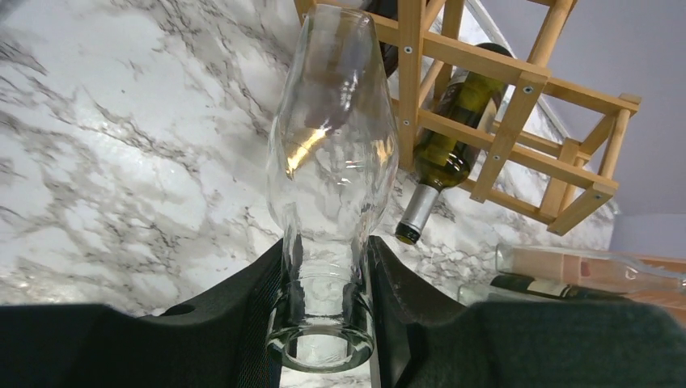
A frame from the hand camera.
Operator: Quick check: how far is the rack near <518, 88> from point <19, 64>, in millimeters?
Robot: About 403 mm.
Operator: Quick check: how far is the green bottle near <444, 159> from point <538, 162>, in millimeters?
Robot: About 98 mm.
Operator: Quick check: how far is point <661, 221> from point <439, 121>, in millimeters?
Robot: About 860 mm.
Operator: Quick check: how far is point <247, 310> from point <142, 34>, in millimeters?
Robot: About 352 mm.
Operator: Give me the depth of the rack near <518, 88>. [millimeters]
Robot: Around 280 mm.
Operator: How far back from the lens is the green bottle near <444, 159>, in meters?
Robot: Around 0.410 m.
